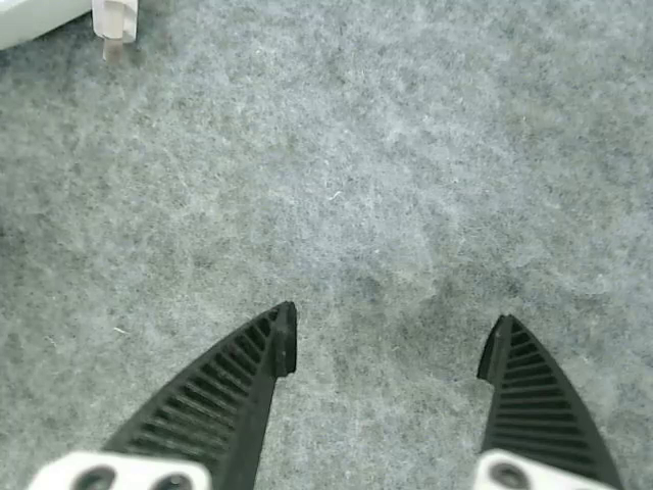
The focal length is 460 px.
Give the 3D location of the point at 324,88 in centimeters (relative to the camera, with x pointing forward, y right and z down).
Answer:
(18.3, -0.5, -6.2)

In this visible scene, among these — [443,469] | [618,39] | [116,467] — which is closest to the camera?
[116,467]

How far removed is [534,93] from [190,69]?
5.40 inches

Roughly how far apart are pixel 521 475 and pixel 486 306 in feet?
0.325

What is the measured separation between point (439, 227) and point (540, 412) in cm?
9.2

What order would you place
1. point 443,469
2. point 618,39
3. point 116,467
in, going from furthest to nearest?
point 618,39
point 443,469
point 116,467

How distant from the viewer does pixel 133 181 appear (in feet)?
0.576

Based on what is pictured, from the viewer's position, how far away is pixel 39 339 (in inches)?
6.49

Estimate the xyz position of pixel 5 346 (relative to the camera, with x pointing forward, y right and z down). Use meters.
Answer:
(0.164, -0.118, 0.036)

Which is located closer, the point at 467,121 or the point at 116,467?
the point at 116,467

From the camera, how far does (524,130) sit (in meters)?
0.183

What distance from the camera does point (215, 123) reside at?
18.0 centimetres

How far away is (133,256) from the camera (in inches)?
6.72

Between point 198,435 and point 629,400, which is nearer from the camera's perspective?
point 198,435

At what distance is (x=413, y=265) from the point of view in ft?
0.560

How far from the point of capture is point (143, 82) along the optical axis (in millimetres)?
181

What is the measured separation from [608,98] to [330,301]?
0.139 m

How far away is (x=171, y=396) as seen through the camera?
0.090 m

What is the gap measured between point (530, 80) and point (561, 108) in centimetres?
1.7

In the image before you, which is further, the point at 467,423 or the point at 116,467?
the point at 467,423

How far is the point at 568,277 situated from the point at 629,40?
0.340 ft

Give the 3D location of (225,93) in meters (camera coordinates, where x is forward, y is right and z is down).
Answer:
(0.181, -0.044, -0.060)

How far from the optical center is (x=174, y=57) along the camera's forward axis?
0.183 m
